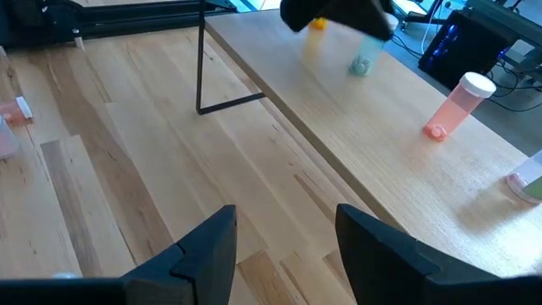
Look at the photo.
Q1. Robot, how far forward along the gripper's pointing direction is the pink bottle seen at <473, 90> from your fingertips in m? Return JSON.
A1. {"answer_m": 0.151}

Q2. How far to the side of the end effector does the pink bottle seen at <473, 90> lie in m? Return JSON. Positive means right.
A2. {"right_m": 0.161}

Q3. Estimate the vertical offset, in the gripper frame, from the end-effector axis to the pink bottle seen at <473, 90>. Report lengths in m. Return JSON. Count up as positive.
A3. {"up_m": 0.029}

